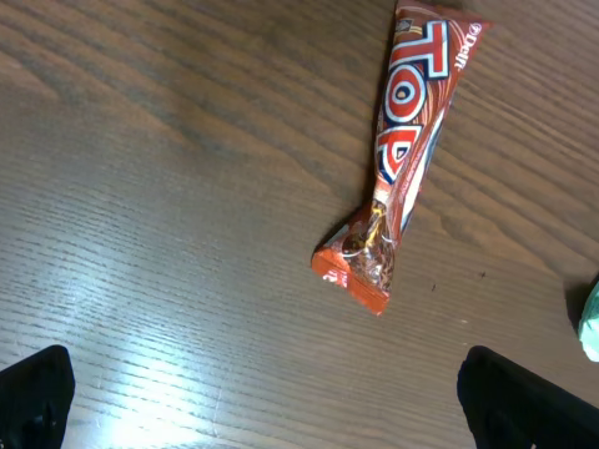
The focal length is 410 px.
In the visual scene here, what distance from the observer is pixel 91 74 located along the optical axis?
0.206 meters

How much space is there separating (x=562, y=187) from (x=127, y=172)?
0.952 ft

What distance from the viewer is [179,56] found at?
216 millimetres

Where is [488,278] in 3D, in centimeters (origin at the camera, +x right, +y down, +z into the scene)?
(13.3, 3.8, 29.7)

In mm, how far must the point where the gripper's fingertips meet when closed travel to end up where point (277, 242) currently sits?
159

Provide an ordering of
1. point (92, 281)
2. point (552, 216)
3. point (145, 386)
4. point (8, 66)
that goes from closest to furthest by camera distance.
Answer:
1. point (8, 66)
2. point (92, 281)
3. point (145, 386)
4. point (552, 216)

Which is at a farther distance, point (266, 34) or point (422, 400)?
point (422, 400)

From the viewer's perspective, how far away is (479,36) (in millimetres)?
221

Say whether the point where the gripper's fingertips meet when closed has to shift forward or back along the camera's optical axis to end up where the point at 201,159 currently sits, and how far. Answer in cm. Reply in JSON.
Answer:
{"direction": "forward", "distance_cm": 13.5}

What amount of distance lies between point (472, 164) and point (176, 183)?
0.624 ft

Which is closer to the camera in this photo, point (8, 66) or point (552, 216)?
point (8, 66)

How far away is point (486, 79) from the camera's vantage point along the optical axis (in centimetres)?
26.6

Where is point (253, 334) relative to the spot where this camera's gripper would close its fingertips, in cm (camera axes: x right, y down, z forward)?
(-2.1, 3.7, 16.5)

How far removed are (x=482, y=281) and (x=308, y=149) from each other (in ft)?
0.520

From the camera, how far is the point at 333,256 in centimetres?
24.6

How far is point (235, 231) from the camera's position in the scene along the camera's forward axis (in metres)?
0.243

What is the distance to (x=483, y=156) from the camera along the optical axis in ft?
0.907

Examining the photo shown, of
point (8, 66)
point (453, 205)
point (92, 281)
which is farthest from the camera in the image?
point (453, 205)

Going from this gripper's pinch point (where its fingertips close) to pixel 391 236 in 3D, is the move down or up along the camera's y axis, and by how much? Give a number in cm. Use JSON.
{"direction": "up", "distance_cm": 2.7}

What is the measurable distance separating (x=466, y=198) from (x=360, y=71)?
0.111 metres

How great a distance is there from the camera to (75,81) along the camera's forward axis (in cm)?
20.4

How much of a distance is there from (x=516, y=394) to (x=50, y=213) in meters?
0.228

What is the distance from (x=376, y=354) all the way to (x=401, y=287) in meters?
0.051

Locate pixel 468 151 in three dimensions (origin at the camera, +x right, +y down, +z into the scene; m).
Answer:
(0.109, -0.048, 0.273)

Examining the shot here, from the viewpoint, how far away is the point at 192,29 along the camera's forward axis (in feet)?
0.705

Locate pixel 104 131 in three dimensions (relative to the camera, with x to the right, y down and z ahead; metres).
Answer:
(-0.107, -0.051, 0.213)

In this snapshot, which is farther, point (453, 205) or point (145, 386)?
point (453, 205)
